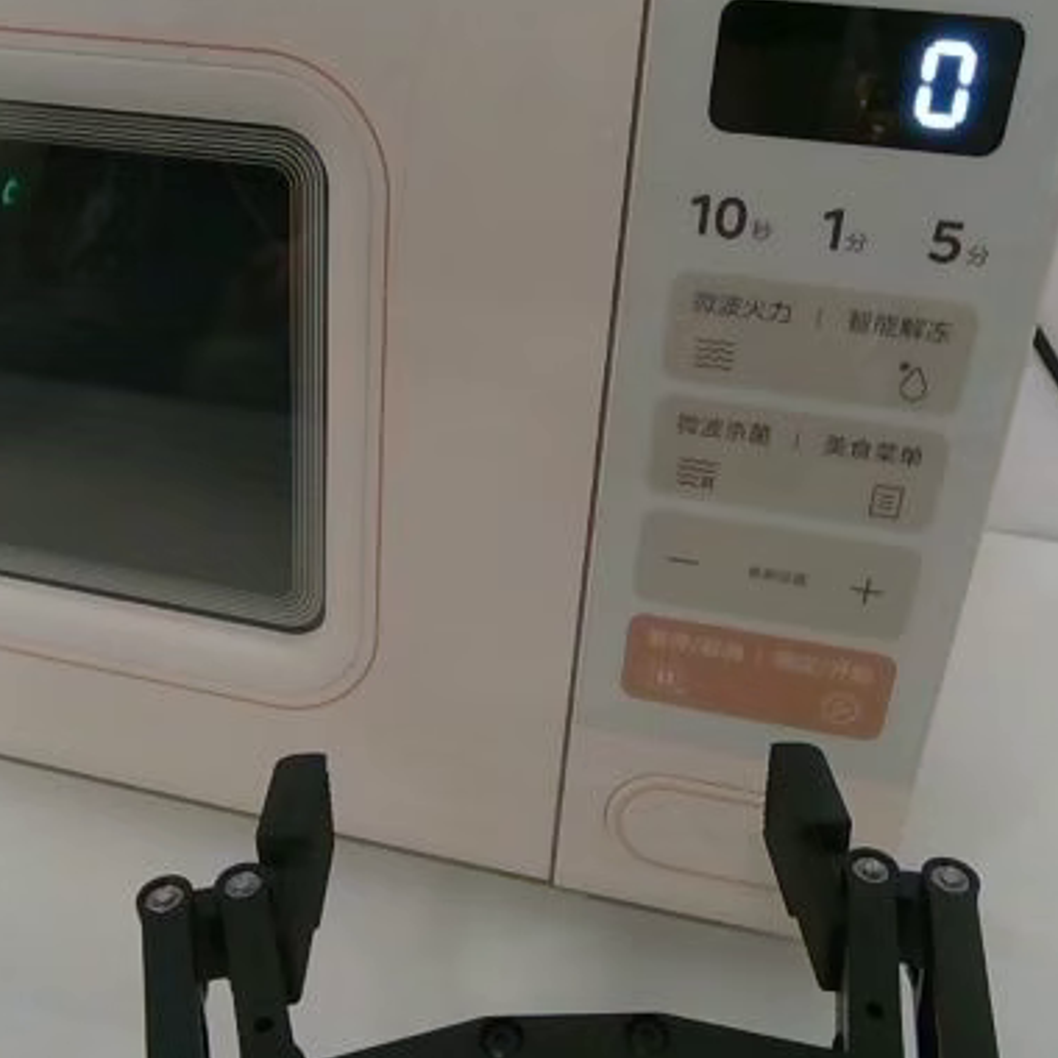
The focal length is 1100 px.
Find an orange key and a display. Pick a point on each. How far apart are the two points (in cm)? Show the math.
Orange key: at (761, 686), depth ≈ 24.7 cm
Display: at (867, 79), depth ≈ 19.7 cm
Difference in the image plane ≈ 12.2 cm
Depth difference = 24.7 − 19.7 = 5.0 cm
Total distance = √(difference in the image plane² + depth difference²) = √(12.2² + 5.0²) = 13.2 cm
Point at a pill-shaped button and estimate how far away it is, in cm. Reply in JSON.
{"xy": [708, 814], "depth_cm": 26.2}
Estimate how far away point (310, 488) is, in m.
0.261
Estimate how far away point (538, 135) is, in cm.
21.5
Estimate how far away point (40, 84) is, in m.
0.236
